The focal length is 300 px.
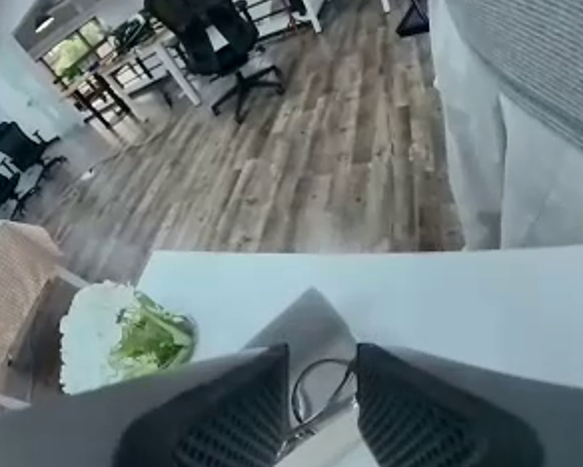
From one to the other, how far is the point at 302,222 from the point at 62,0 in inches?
246.92

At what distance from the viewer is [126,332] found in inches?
10.04

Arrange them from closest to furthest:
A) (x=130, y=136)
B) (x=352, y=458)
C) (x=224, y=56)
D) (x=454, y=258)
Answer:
(x=352, y=458) → (x=454, y=258) → (x=224, y=56) → (x=130, y=136)

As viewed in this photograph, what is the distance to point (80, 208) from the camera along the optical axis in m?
2.643

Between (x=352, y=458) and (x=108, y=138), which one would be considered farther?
(x=108, y=138)

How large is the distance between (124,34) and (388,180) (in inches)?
105.44

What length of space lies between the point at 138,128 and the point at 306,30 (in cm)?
214.1

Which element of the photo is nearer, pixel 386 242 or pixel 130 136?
pixel 386 242

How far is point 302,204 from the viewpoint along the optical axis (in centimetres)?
141.1

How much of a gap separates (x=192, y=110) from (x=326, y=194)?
195.3 centimetres

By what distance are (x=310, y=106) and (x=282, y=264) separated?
69.10 inches

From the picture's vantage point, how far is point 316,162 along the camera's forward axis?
152.1cm

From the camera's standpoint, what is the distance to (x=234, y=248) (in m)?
1.458

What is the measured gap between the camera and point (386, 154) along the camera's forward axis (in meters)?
1.342

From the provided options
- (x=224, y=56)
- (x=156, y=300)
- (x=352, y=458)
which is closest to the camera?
(x=352, y=458)

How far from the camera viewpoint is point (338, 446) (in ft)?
0.641

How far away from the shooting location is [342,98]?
68.57 inches

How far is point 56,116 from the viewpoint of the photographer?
442.6 centimetres

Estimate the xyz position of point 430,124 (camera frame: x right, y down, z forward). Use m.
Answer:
(0.681, -0.529, 1.321)

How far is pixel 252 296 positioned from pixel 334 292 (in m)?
0.088

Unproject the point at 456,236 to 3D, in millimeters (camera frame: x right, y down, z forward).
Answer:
(592, 21, 996)

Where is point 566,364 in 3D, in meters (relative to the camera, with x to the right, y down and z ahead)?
(0.187, 0.098, 0.156)

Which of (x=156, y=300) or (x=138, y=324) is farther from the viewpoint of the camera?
(x=156, y=300)
